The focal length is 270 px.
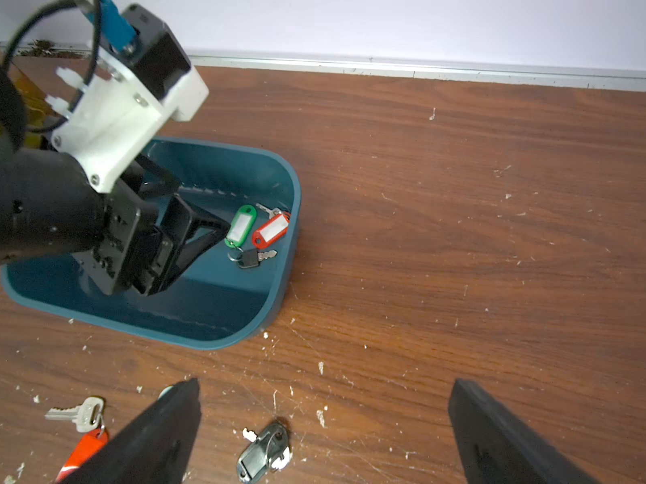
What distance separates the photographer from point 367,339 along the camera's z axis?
0.842ft

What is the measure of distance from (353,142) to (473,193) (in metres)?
0.153

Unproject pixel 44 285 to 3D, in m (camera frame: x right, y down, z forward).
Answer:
(-0.258, 0.038, 0.239)

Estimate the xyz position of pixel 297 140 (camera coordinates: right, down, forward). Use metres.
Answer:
(-0.034, -0.125, 0.360)

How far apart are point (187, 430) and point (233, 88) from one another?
1.440 ft

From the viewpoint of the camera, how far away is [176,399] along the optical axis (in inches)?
3.10

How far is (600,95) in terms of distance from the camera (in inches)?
14.50

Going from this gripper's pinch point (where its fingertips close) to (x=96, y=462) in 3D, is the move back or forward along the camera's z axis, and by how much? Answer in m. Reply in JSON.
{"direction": "back", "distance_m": 0.031}

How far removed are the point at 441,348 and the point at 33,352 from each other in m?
0.401

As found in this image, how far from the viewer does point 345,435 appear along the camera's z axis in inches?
8.94

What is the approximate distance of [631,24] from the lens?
313mm

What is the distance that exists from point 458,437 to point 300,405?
0.564 ft

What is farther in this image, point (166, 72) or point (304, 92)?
point (304, 92)

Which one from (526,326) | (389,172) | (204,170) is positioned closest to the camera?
(526,326)

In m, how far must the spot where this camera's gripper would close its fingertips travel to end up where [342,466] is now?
0.172

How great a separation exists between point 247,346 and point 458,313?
7.96 inches

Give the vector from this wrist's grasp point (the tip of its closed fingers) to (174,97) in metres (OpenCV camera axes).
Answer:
(-0.084, -0.131, 0.061)

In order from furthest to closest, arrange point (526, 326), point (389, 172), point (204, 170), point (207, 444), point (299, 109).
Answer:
point (299, 109) → point (389, 172) → point (204, 170) → point (526, 326) → point (207, 444)

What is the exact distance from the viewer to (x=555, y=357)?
0.247 metres

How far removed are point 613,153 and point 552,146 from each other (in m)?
0.066

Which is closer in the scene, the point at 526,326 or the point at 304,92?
the point at 526,326

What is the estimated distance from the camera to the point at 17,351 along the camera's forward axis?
263 mm

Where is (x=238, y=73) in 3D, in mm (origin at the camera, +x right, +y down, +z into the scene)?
(-134, -248, 422)

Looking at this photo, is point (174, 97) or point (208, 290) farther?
point (208, 290)

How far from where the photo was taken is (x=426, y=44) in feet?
1.187

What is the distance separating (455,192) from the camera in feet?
1.039

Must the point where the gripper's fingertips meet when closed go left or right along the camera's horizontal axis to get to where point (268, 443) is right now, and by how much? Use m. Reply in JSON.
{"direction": "left", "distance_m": 0.041}
